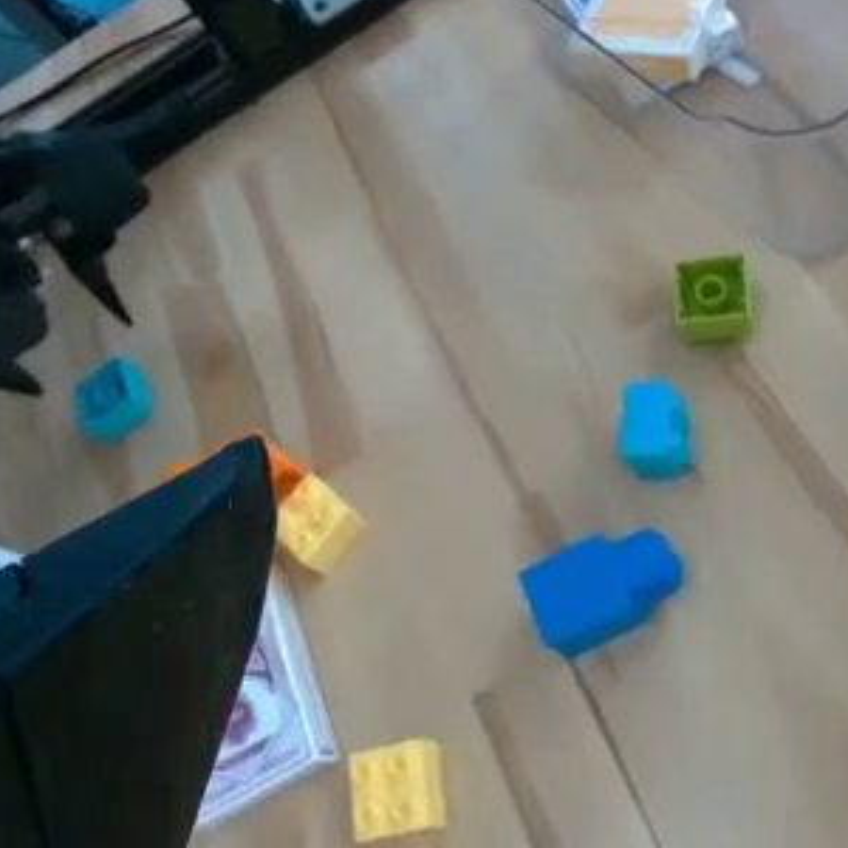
- Which vertical rule-of-thirds line is the light-blue block at x=657, y=436 farther from: right or left?
- Left
- If this image were a map with north pointing down, which of the blue block at x=600, y=583 or the light-blue block at x=657, y=436 would lie further north?
- The blue block
